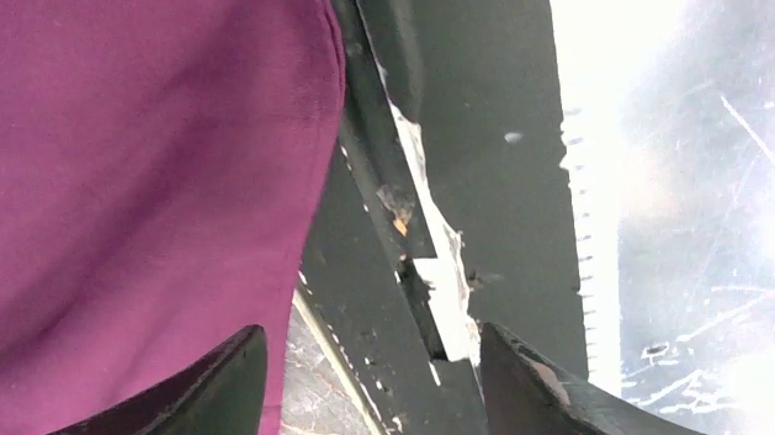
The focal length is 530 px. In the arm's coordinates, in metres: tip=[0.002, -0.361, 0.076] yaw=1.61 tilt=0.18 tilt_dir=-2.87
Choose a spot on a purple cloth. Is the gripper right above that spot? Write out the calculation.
Purple cloth: at (95, 109)
Going straight down, the gripper lands at: (378, 205)
Offset right in the picture ≈ -0.094 m
Offset up in the picture ≈ 0.038 m
Picture right, in the arm's axes = (cos(yaw), sin(yaw)) = (cos(1.61), sin(1.61)) = (-0.039, 0.999)
Picture up, in the arm's axes = (-sin(yaw), cos(yaw)) = (-0.999, -0.039)
Move = offset right × picture right + offset up × picture up = -0.094 × (-0.039, 0.999) + 0.038 × (-0.999, -0.039) = (-0.034, -0.095) m
New position = tip + move = (0.002, -0.361) + (-0.034, -0.095) = (-0.032, -0.456) m
Distance to move = √((-0.034)² + (-0.095)²) = 0.101 m
Lined up (within 0.02 m)? 0.101 ≥ 0.02, so no
